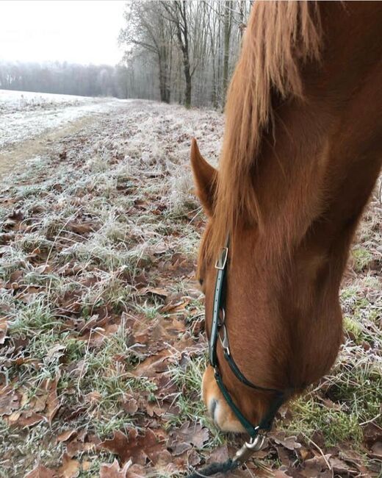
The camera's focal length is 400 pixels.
Guess how far point (x=265, y=1) is from the lens. Use m. 0.643
Check: the bridle seen at (x=236, y=371) nearer than 1 m to camera? (Y/N) Y
What depth does the camera see point (x=316, y=243) at? Use m. 0.740
depth from camera for point (x=330, y=166)
Use m. 0.673
What's the z-distance of point (x=243, y=120) from the camera? Use m. 0.680
